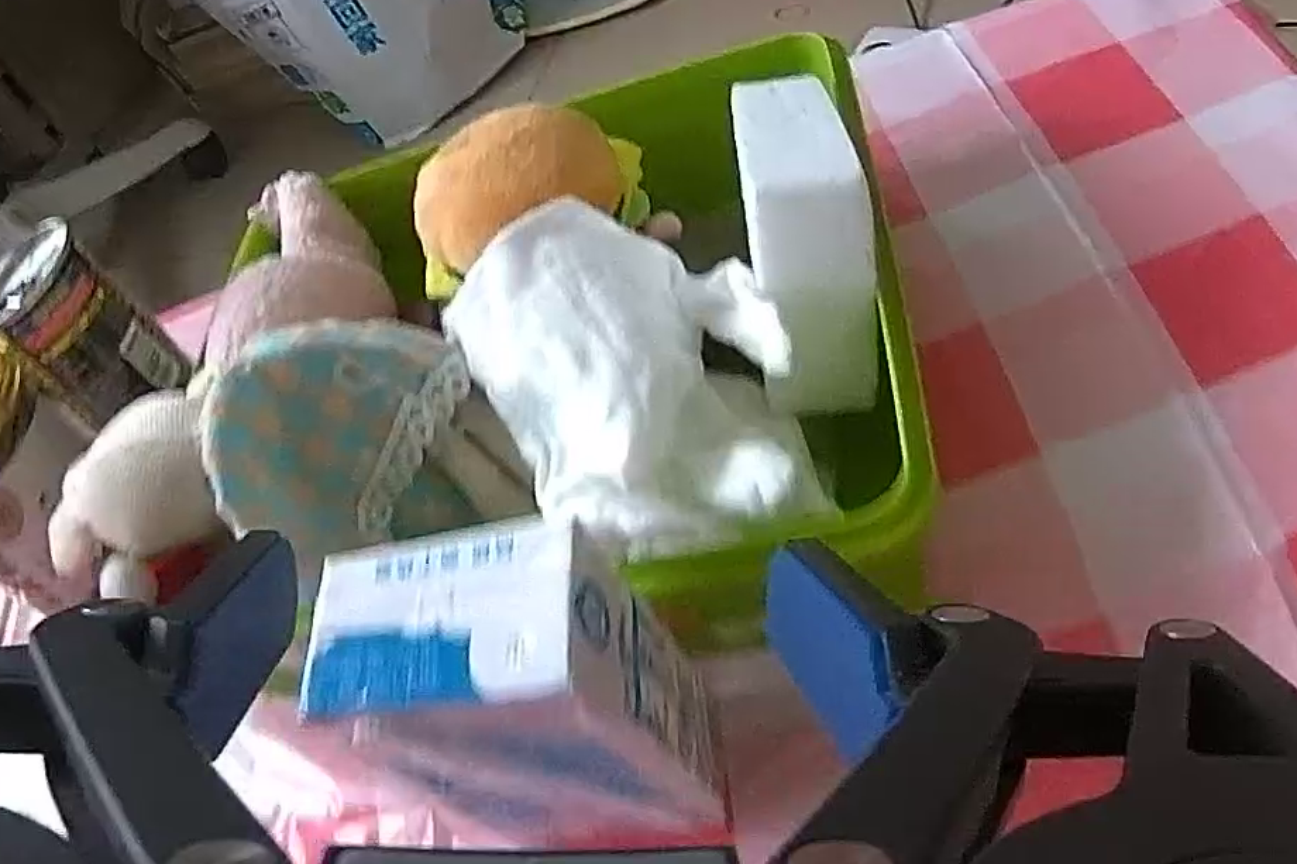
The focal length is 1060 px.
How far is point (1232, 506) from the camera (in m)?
0.238
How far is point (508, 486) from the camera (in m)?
0.289
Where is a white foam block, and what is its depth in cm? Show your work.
Location: (802, 236)
Edge pixels: (749, 252), (877, 234)
Apparent size = √((877 - 749)² + (252 - 234)²) = 129 px
Actual size ≈ 3.3 cm
Distance = focal length × actual size / apparent size = 1060 × 3.3 / 129 = 27.1 cm
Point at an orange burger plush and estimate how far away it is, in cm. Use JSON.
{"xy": [520, 171], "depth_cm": 32.9}
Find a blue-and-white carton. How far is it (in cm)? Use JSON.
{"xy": [505, 644], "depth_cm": 19.8}
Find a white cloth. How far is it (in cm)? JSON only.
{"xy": [604, 361], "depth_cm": 26.5}
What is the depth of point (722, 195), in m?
0.401
